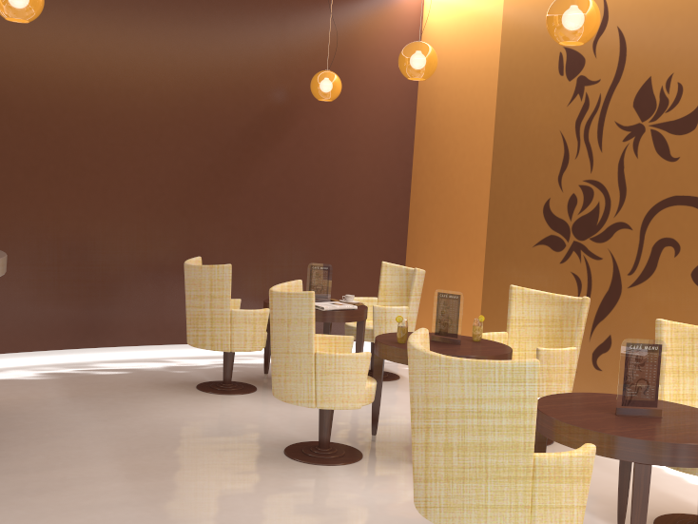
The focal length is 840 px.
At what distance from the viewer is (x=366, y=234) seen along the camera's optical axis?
8.88 metres

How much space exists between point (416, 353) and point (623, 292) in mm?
3377

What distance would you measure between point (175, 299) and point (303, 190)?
1685 millimetres

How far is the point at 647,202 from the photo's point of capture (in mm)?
5886

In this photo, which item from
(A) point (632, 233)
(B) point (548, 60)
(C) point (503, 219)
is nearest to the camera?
(A) point (632, 233)

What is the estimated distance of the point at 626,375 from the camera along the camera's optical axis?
3660 mm

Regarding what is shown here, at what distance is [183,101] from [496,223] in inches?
122

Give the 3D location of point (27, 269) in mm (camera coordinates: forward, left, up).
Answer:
(7089, 2688, -61)

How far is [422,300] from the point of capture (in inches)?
344

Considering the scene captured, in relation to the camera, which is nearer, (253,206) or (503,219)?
(503,219)

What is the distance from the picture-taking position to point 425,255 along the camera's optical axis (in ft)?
28.6

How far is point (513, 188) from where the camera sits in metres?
7.35

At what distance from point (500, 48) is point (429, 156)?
59.5 inches

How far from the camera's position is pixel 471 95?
8.02 metres

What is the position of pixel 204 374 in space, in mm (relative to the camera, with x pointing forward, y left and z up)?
(7241, 1226, -954)

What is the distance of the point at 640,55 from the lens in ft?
19.6

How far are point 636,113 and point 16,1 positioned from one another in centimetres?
420

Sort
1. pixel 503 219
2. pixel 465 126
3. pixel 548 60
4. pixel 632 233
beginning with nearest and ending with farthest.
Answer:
pixel 632 233
pixel 548 60
pixel 503 219
pixel 465 126

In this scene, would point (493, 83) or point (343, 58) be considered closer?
point (493, 83)

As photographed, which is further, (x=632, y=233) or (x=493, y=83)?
(x=493, y=83)

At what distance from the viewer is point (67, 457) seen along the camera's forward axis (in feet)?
15.6

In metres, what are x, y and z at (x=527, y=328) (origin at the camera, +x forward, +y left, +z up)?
(6.12, -1.29, -0.48)

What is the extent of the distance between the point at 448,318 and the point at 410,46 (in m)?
2.13
